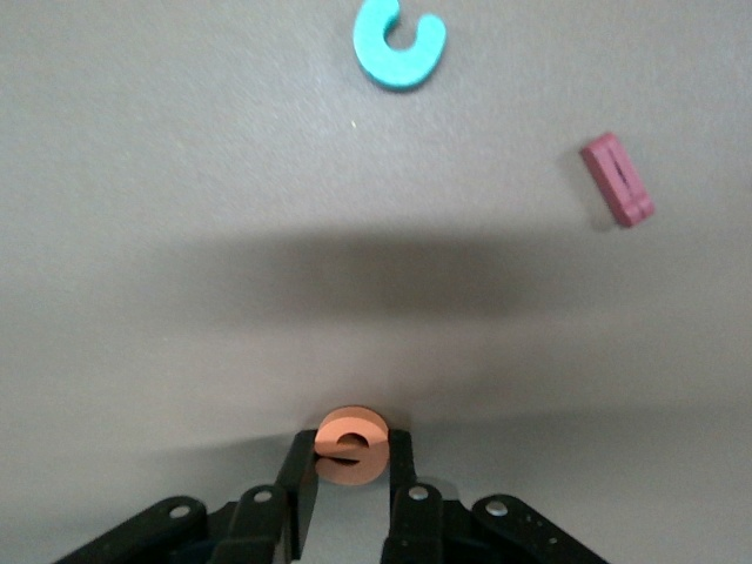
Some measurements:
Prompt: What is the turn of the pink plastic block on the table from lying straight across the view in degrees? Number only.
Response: 56

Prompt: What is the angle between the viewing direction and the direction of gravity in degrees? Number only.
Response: 11

